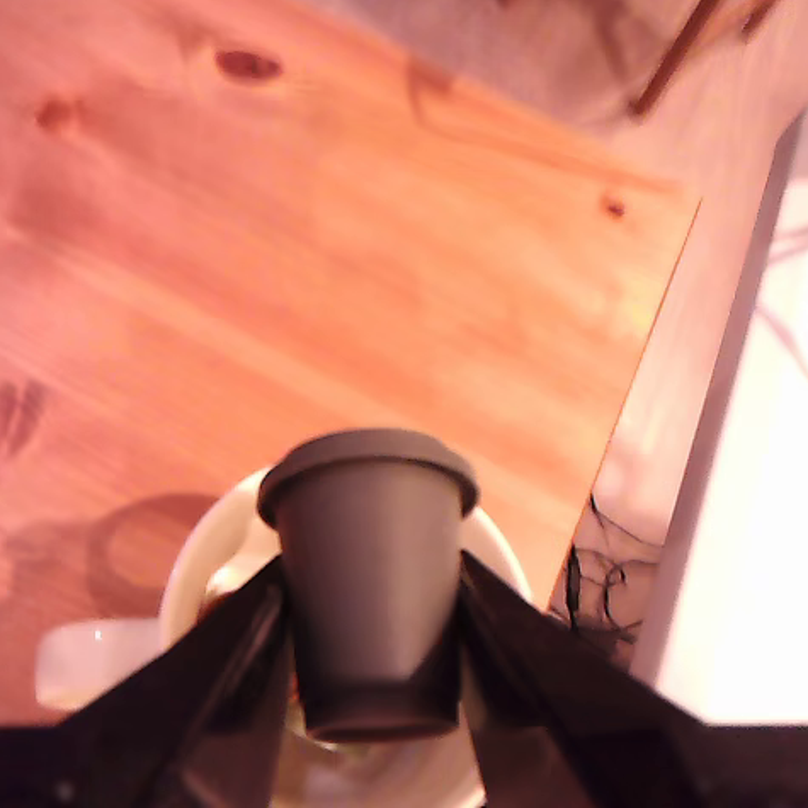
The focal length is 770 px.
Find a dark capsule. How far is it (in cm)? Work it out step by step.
Position in the image: (368, 589)
Edge pixels: (367, 429), (367, 742)
Span in the image = 742 - 429 = 313 px
Actual span ≈ 4.4 cm
Distance from the camera = focal length * actual span / span in the image = 770 * 4.4 / 313 = 10.8 cm
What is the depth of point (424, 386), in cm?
28.4
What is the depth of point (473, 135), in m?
0.342
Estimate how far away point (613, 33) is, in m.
1.479
